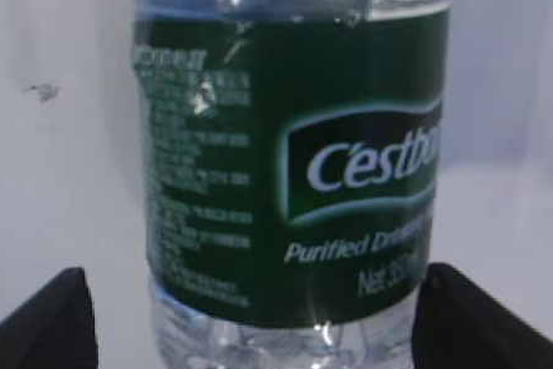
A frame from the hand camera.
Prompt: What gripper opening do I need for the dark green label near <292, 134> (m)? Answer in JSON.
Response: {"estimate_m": 0.054}

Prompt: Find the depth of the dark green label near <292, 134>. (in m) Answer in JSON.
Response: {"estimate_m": 0.098}

